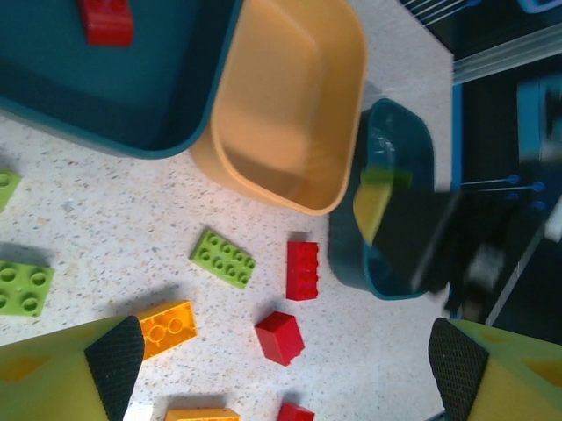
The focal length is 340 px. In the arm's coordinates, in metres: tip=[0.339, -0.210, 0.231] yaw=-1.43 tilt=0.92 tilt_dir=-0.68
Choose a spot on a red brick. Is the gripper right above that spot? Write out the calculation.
Red brick: at (279, 335)
Spot straight below the gripper: (85, 276)
Error right in the picture ~ 0.165 m
Error up in the picture ~ -0.063 m
Picture right, in the arm's axes = (cos(yaw), sin(yaw)) = (cos(-1.43), sin(-1.43)) = (0.140, -0.990)
Picture up, in the arm's axes = (-sin(yaw), cos(yaw)) = (0.990, 0.140)
Move = error right * picture right + error up * picture up = 0.165 * (0.140, -0.990) + (-0.063) * (0.990, 0.140) = (-0.039, -0.172) m
New position = tip + move = (0.339, -0.210) + (-0.039, -0.172) = (0.300, -0.382) m
Distance to move = sqrt((-0.039)**2 + (-0.172)**2) = 0.176 m
Lined up (within 0.02 m)? 0.176 >= 0.02, so no
